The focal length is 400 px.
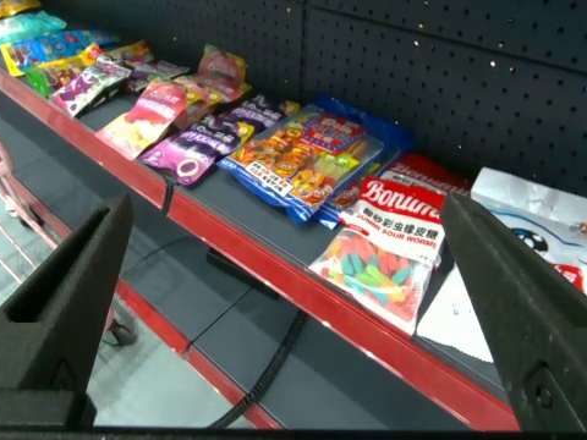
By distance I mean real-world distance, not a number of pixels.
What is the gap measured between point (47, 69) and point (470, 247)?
898 mm

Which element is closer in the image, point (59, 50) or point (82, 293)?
point (82, 293)

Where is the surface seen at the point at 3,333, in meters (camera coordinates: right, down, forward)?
(-0.055, 0.021, 0.071)

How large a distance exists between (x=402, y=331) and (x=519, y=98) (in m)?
0.319

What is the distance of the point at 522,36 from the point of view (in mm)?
471

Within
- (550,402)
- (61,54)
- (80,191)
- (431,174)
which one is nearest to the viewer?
(550,402)

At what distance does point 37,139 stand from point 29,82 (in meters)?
0.589

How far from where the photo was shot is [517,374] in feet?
0.311

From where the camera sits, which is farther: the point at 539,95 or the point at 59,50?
the point at 59,50

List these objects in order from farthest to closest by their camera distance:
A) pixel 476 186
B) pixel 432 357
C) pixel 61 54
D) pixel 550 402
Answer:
pixel 61 54, pixel 476 186, pixel 432 357, pixel 550 402

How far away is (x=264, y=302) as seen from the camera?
2.929ft

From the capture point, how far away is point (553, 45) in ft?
1.512

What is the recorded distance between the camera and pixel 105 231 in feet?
0.336

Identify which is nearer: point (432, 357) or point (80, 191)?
point (432, 357)

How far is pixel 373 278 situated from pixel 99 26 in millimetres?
973

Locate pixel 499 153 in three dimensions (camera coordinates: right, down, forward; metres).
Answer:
(0.271, -0.088, 0.560)

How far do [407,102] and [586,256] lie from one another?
0.293 m

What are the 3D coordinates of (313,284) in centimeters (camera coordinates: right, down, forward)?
(2.2, 7.2, 45.3)

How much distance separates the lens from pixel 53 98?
2.312 feet

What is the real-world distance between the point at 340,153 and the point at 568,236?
0.271m

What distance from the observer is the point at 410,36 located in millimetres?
541

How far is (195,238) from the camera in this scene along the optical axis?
1000mm

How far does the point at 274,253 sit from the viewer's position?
48.0 cm
